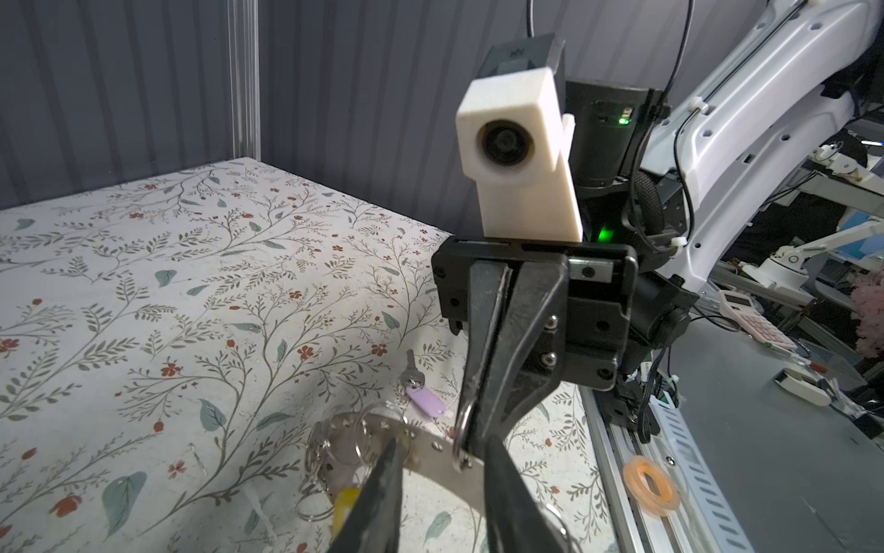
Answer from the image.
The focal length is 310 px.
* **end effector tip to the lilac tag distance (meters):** 0.226
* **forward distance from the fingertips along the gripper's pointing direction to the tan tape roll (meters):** 0.107
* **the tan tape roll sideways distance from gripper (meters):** right by 0.210
